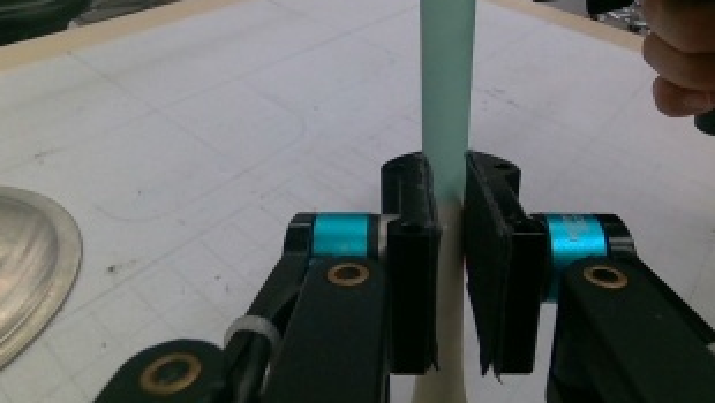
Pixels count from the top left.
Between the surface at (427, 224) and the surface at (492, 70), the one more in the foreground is the surface at (427, 224).
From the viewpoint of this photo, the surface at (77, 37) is 44.9 centimeters away.
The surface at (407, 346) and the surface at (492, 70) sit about 39.9 centimeters from each other.
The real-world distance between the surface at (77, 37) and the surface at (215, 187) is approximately 25.4 centimeters.
